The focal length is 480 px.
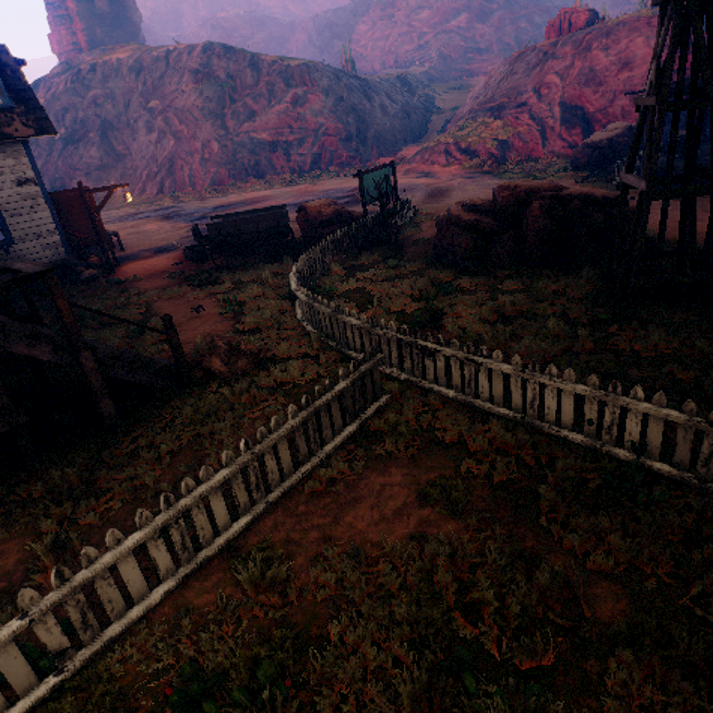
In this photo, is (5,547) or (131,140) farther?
(131,140)

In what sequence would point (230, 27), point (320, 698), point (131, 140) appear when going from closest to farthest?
point (320, 698) < point (131, 140) < point (230, 27)

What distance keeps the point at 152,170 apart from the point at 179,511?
46.5 m

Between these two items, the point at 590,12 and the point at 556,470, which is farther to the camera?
the point at 590,12

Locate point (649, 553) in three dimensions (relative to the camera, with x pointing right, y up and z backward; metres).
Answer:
(2.85, -1.91, -4.66)

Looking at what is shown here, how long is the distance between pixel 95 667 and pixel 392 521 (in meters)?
3.03

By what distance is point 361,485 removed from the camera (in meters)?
6.07

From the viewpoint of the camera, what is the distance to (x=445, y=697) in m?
3.64

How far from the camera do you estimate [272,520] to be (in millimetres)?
5782

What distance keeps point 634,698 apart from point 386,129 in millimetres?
47838

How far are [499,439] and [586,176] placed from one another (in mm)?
21887

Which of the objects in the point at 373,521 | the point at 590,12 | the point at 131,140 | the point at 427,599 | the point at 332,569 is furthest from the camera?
the point at 131,140

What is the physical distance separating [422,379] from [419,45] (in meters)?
72.3

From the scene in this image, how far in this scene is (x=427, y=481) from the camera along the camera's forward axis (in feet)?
19.8

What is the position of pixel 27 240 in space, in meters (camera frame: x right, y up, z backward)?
(-11.06, 3.93, -16.47)

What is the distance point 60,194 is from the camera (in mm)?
17783

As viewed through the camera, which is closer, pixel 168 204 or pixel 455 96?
pixel 168 204

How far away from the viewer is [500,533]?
5134mm

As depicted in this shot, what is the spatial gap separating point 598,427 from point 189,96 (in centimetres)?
5015

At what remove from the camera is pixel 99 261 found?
61.3ft

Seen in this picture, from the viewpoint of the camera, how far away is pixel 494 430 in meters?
6.53

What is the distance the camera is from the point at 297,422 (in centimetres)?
598

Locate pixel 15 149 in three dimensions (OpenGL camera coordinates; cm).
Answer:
(-1094, 669, -1560)
